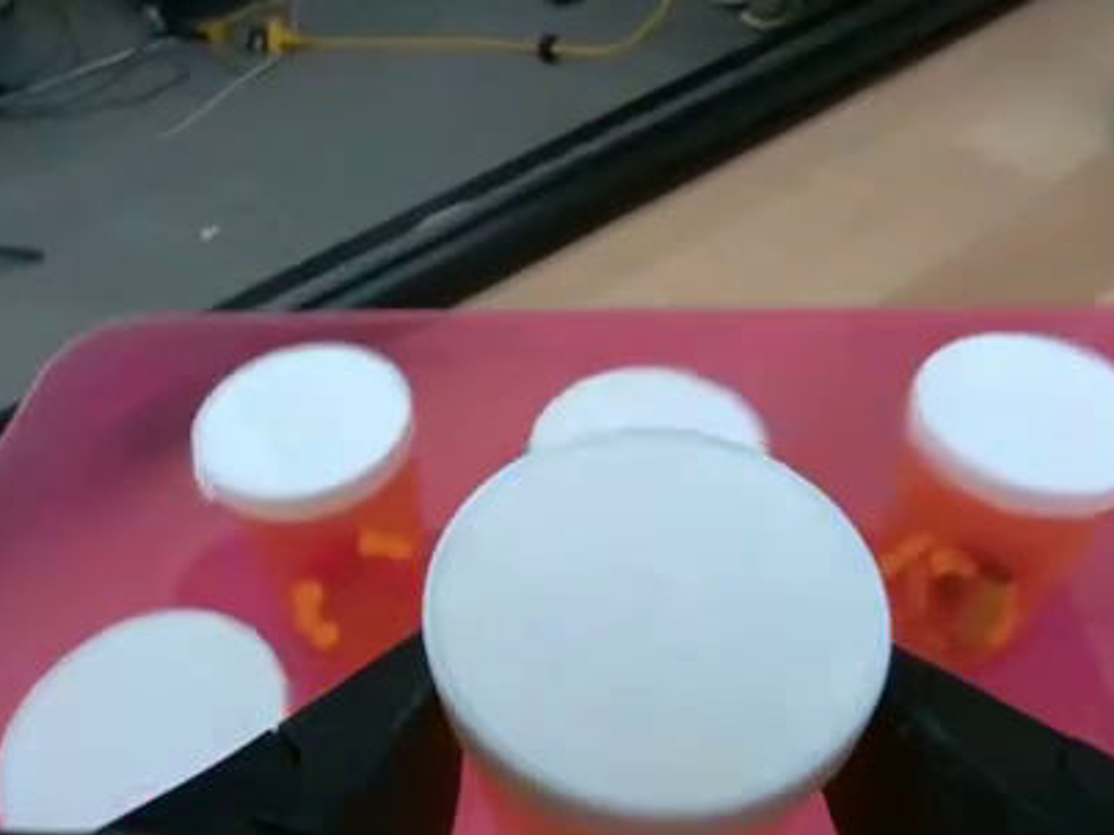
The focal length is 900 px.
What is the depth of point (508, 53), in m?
2.271
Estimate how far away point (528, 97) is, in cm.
210.9
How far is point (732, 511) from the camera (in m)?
0.090
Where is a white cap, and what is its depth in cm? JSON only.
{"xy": [660, 604], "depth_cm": 8.5}
